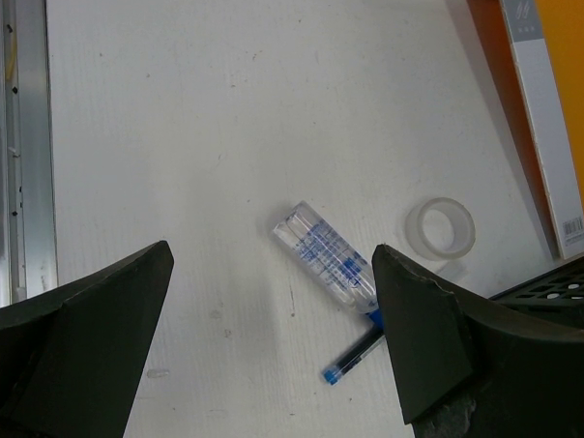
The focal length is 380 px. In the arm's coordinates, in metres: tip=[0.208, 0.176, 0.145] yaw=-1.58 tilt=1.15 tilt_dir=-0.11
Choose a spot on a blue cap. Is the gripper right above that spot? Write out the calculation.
Blue cap: at (333, 374)
Where the gripper would land: (238, 278)
Error right in the image ≈ 0.069 m
Error up in the image ≈ -0.065 m
Image right, in the arm's axes = (cos(yaw), sin(yaw)) = (cos(-1.58), sin(-1.58)) = (-0.009, -1.000)
Image up, in the arm's axes = (-sin(yaw), cos(yaw)) = (1.000, -0.009)
Move = error right × image right + error up × image up = 0.069 × (-0.009, -1.000) + (-0.065) × (1.000, -0.009) = (-0.066, -0.068) m
Goal = tip + move = (0.208, 0.176) + (-0.066, -0.068) = (0.142, 0.108) m
Distance to move = √((-0.066)² + (-0.068)²) = 0.095 m
Lined up (within 0.02 m)? 0.095 ≥ 0.02, so no
